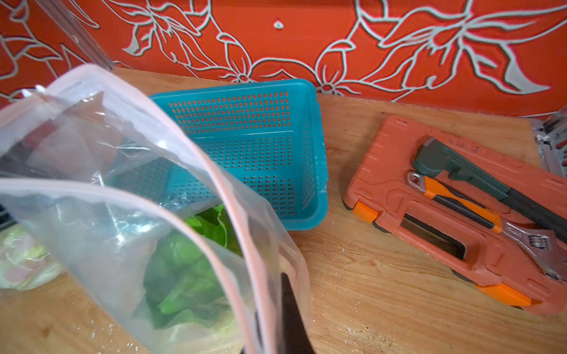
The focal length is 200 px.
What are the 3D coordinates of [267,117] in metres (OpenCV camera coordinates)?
(-0.022, -0.111, 0.433)

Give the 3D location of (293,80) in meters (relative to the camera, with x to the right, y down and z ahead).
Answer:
(0.031, -0.163, 0.378)

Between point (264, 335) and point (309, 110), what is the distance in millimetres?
326

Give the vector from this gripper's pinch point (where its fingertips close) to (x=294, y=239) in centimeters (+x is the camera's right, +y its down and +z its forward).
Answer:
(3.0, 5.9, 25.5)

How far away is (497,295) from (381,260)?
0.138 meters

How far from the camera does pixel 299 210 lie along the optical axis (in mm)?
370

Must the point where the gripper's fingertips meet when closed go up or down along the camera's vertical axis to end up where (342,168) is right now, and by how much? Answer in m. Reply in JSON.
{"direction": "up", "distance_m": 0.058}

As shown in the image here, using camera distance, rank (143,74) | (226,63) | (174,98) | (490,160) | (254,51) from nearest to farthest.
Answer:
(490,160) → (174,98) → (254,51) → (226,63) → (143,74)

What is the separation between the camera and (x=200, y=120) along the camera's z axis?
445mm

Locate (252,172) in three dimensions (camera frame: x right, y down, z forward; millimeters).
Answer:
(-52, 0, 420)

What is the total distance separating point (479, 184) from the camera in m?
0.290

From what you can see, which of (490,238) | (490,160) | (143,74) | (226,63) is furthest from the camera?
(143,74)

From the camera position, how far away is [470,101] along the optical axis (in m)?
0.431

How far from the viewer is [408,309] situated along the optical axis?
0.942 feet

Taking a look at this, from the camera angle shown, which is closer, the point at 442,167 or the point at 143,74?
the point at 442,167

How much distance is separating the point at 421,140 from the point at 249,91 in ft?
1.061

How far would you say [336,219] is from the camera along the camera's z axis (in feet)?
1.172

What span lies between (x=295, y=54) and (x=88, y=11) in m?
0.578

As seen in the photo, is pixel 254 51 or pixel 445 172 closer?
pixel 445 172

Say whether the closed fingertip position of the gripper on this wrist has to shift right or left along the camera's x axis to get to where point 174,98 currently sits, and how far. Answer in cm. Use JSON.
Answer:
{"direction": "left", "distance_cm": 21.0}

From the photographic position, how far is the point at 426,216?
298mm

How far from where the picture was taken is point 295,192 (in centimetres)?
38.8

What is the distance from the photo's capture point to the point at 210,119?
442 millimetres

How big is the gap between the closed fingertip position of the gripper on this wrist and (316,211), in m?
0.175

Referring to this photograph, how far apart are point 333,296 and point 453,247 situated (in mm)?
197

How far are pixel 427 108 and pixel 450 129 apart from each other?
64mm

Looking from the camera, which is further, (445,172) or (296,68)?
(296,68)
